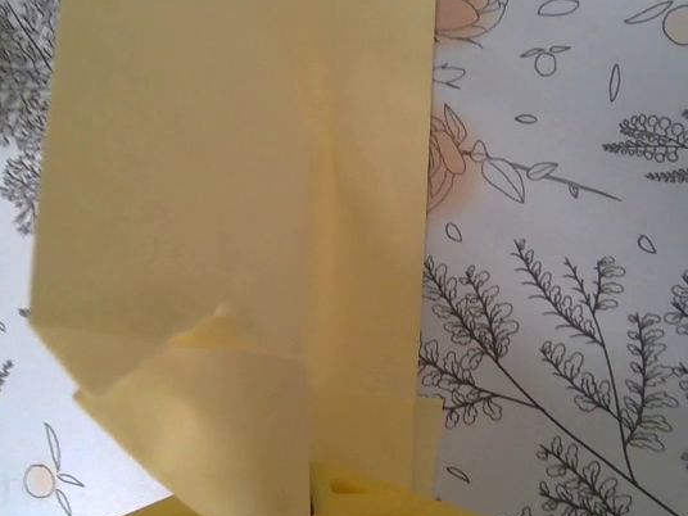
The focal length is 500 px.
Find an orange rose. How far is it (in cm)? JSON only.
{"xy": [470, 12], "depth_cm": 11.6}
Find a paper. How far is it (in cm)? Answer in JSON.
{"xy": [232, 218], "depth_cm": 12.0}
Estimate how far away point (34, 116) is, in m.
0.138
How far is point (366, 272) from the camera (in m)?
0.109
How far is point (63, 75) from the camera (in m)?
0.137
